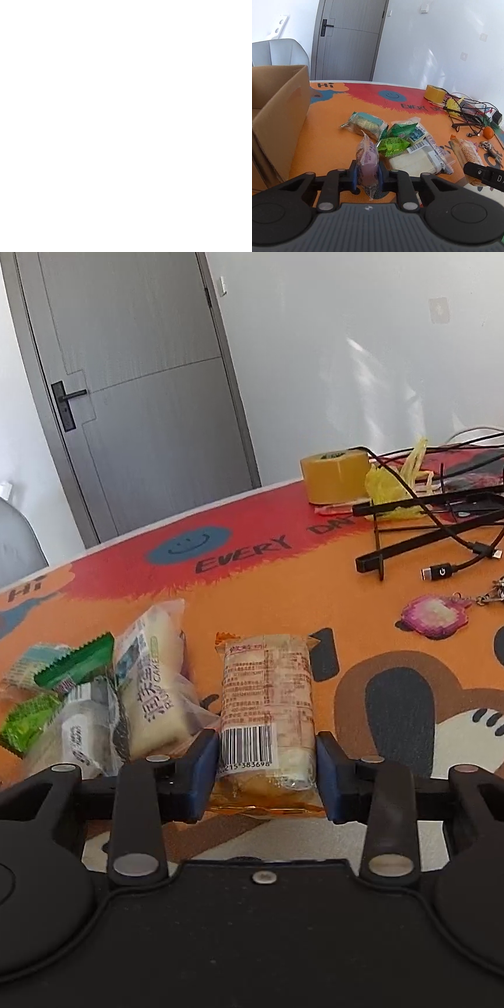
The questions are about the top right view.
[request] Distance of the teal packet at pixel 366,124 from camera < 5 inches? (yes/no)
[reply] no
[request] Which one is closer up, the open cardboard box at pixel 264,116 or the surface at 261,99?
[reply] the open cardboard box at pixel 264,116
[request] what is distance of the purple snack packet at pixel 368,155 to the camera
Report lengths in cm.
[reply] 13.0 centimeters
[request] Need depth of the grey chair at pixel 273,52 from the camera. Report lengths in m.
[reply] 0.616 meters
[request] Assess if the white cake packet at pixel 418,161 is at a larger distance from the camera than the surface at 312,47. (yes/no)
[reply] no
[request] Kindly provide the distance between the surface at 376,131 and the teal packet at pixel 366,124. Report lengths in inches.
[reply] 0.9 inches
